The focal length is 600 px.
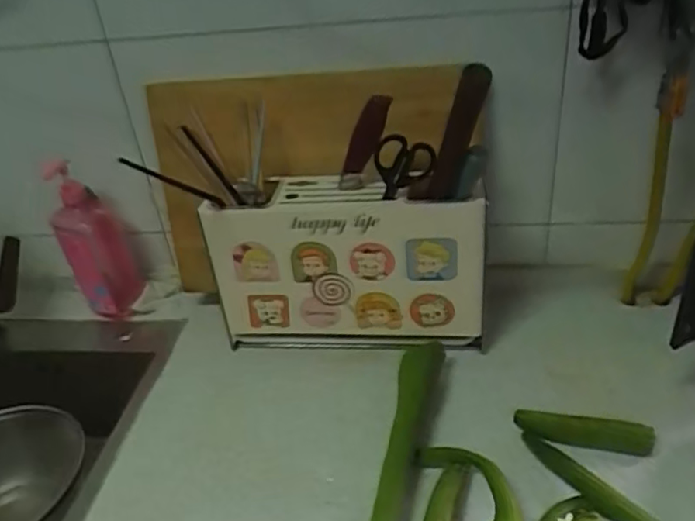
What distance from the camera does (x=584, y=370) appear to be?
2.640ft

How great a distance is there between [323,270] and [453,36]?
1.369ft

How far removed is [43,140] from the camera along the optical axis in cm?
94.8

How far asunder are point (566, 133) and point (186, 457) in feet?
2.164

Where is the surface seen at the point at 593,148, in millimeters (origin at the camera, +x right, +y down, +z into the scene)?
(342, -156, 839)

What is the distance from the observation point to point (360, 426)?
29.28 inches

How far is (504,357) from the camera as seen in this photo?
2.645 ft

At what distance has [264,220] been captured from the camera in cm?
73.3

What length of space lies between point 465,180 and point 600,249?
35.5 centimetres

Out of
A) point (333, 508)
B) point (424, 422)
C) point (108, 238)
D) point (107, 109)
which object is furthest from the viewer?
point (108, 238)

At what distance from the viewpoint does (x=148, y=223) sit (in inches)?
37.61

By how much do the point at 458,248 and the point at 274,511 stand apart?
366mm

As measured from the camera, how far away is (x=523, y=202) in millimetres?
908

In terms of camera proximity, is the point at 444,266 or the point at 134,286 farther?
the point at 134,286

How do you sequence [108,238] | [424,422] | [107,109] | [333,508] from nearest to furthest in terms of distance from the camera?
[333,508]
[424,422]
[107,109]
[108,238]

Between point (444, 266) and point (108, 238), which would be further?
point (108, 238)

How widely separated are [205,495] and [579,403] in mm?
488

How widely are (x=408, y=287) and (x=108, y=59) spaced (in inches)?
19.07

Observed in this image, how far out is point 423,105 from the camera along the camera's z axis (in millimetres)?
762

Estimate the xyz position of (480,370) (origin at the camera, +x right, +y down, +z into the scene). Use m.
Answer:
(0.175, 0.144, 0.794)

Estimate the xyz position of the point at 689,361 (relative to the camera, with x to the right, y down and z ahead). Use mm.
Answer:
(435, 129, 768)

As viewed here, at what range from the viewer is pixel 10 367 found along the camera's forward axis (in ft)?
3.141

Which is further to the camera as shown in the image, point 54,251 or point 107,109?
point 54,251
